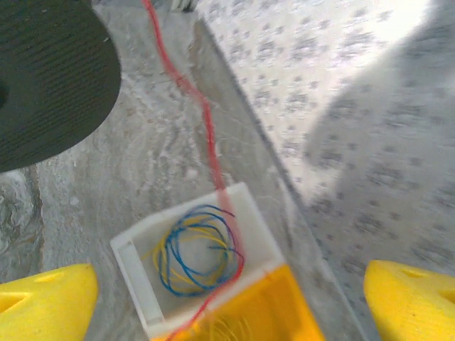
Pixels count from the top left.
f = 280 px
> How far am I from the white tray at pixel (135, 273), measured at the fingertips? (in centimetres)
Estimated at 26.2 cm.
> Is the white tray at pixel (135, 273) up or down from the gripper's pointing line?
In the tool frame, the vertical direction toward the white tray at pixel (135, 273) is down.
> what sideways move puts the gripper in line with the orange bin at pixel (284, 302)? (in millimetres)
Roughly 75 mm to the right for the orange bin at pixel (284, 302).
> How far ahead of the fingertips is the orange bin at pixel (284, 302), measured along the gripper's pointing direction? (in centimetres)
Approx. 18.9 cm.
